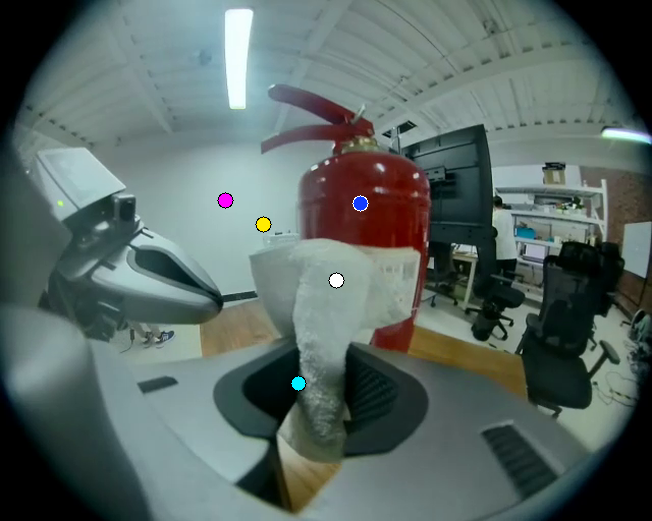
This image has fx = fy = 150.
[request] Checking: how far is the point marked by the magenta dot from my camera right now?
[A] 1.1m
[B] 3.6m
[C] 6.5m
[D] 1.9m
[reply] [D]
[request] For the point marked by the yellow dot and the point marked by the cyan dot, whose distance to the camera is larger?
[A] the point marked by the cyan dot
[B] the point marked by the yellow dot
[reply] [B]
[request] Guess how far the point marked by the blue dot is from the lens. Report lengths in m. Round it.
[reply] 0.1m
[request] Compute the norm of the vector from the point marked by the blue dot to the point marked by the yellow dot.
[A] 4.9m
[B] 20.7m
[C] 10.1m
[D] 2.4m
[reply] [D]
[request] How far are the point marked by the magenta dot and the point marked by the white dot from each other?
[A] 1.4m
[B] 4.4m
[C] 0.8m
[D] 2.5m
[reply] [D]
